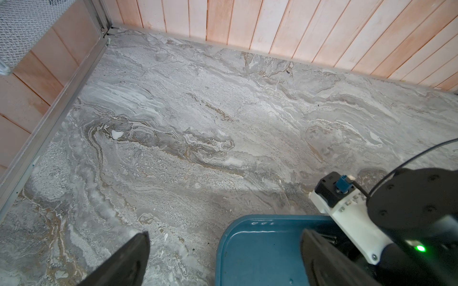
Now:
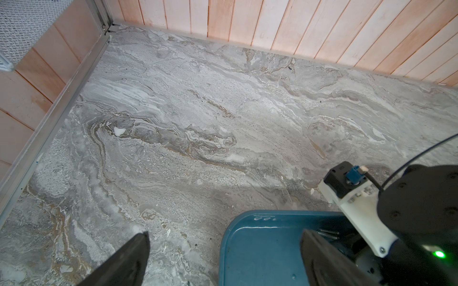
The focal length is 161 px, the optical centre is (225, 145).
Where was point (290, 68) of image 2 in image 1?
[288, 72]
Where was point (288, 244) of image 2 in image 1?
[285, 249]
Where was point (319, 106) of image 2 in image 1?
[316, 110]
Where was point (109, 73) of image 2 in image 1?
[107, 76]
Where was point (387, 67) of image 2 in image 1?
[383, 71]
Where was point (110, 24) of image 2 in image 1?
[109, 27]
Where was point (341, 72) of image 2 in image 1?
[339, 76]
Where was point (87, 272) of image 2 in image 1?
[83, 278]
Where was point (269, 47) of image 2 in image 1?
[267, 51]
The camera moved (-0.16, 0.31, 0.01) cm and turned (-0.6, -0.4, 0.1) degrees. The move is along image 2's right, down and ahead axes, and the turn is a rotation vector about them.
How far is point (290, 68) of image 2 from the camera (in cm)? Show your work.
Match in image 1: (288, 72)
Lens distortion: small, but non-square pixels can throw off triangulation
Depth ~ 44.5 cm
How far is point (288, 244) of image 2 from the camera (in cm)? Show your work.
Match in image 1: (285, 249)
Lens distortion: small, but non-square pixels can throw off triangulation
Depth ~ 25.4 cm
